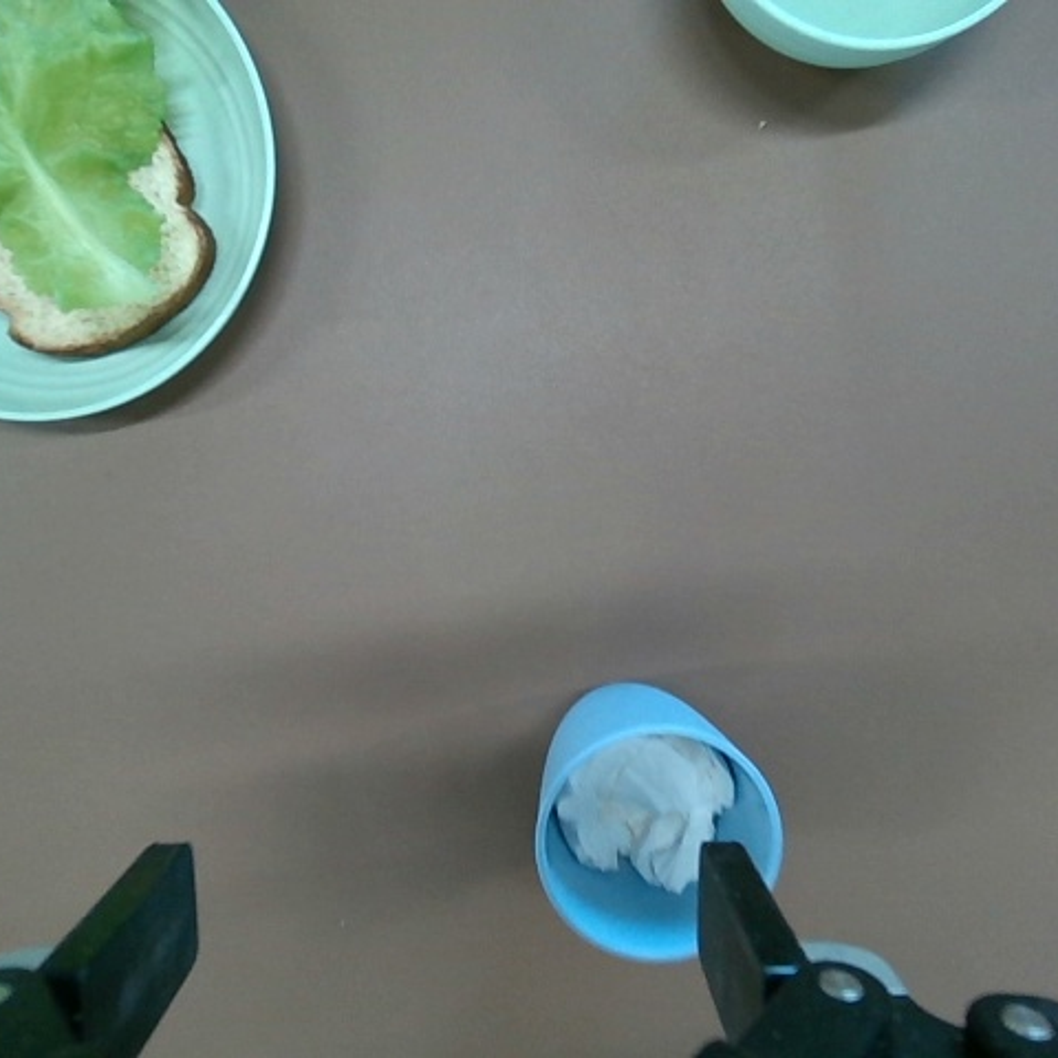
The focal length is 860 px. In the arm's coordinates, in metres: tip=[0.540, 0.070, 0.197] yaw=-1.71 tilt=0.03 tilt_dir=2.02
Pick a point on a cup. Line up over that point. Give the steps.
Cup: at (624, 915)
Where the gripper would land: (492, 632)
Gap right in the picture: about 0.048 m
Gap up in the picture: about -0.086 m
Picture right, in the arm's axes = (cos(yaw), sin(yaw)) = (cos(-1.71), sin(-1.71)) = (-0.139, -0.990)
Picture up, in the arm's axes = (-sin(yaw), cos(yaw)) = (0.990, -0.139)
Move = gap right * picture right + gap up * picture up = 0.048 * (-0.139, -0.990) + (-0.086) * (0.990, -0.139) = (-0.092, -0.036) m
New position = tip + move = (0.540, 0.070) + (-0.092, -0.036) = (0.448, 0.034) m
Distance to move = sqrt((-0.092)^2 + (-0.036)^2) = 0.099 m
Already lined up (within 0.02 m)? 0.099 >= 0.02, so no
